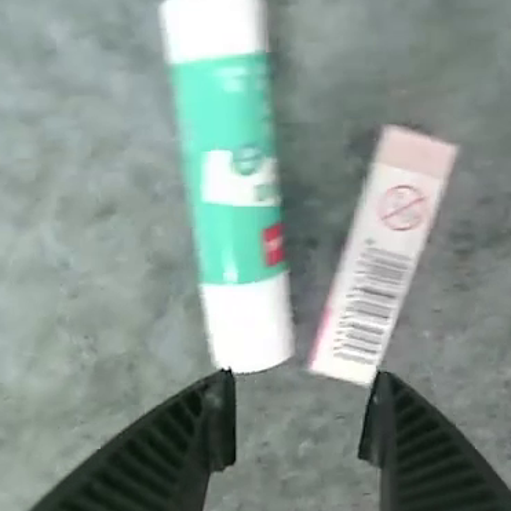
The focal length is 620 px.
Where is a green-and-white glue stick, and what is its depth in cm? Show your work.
Location: (232, 186)
Endpoints: (184, 186), (277, 174)
Span in pixels = √((277 - 184)² + (186 - 174)²) = 94 px
True span ≈ 2.1 cm
Distance = focal length · true span / span in pixels = 620 · 2.1 / 94 = 13.9 cm
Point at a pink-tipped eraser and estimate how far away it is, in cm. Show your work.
Location: (380, 261)
Endpoints: (342, 379), (422, 134)
Span in pixels = √((422 - 342)² + (379 - 134)²) = 258 px
True span ≈ 6.1 cm
Distance = focal length · true span / span in pixels = 620 · 6.1 / 258 = 14.7 cm
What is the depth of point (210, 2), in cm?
12.6
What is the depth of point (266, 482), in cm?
17.6
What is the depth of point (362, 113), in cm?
14.6
